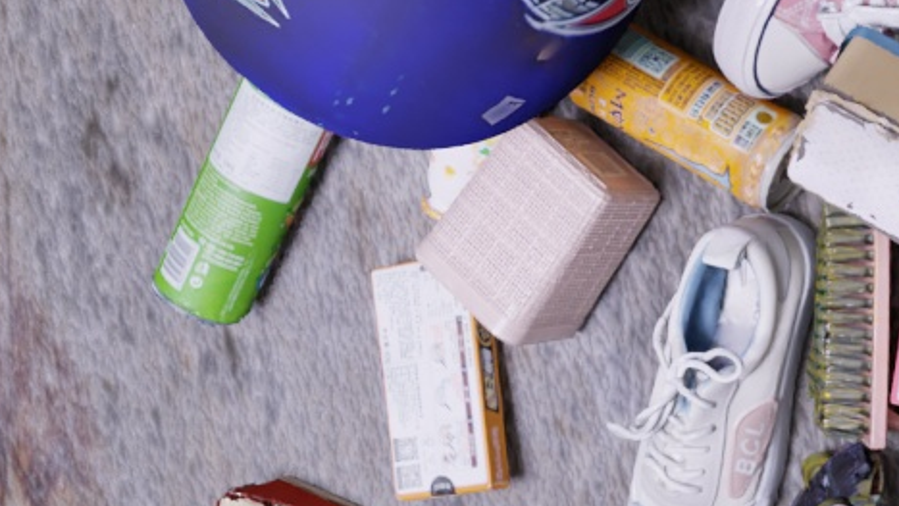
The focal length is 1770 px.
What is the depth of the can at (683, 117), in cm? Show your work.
Opposite edges: (592, 71), (780, 174)
Physical size ≈ 12.4 cm
Apparent size = √((780 − 592)² + (174 − 71)²) = 214 px
Distance = focal length × physical size ÷ apparent size = 1770 × 12.4 ÷ 214 = 102.6 cm
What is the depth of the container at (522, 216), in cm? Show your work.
Opposite edges: (608, 144), (476, 319)
Physical size ≈ 13.2 cm
Apparent size = √((608 − 476)² + (319 − 144)²) = 219 px
Distance = focal length × physical size ÷ apparent size = 1770 × 13.2 ÷ 219 = 106.7 cm
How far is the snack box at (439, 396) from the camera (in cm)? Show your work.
Opposite edges: (415, 262), (440, 496)
Physical size ≈ 15.2 cm
Apparent size = √((440 − 415)² + (496 − 262)²) = 235 px
Distance = focal length × physical size ÷ apparent size = 1770 × 15.2 ÷ 235 = 114.5 cm
